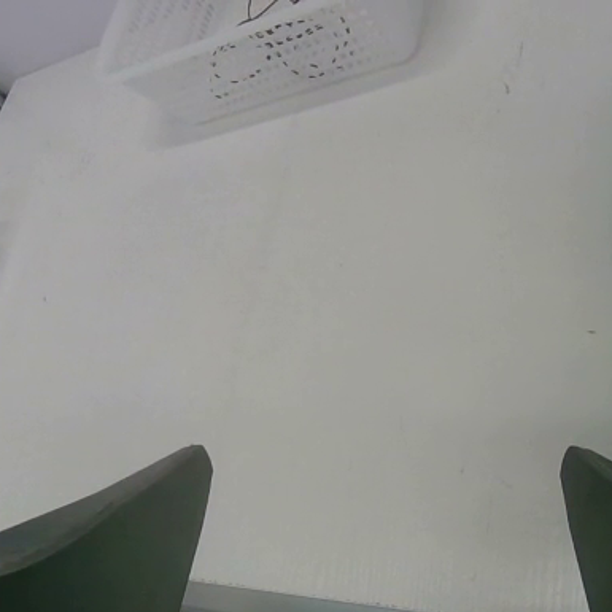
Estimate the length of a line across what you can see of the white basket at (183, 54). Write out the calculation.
True size ≈ 31.2 cm
Edge pixels: (97, 61), (402, 61)
Size in the image = 402 - 97 = 305 px
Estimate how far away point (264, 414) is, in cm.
49.2
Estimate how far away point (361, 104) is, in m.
0.607
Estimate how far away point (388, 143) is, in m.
0.570
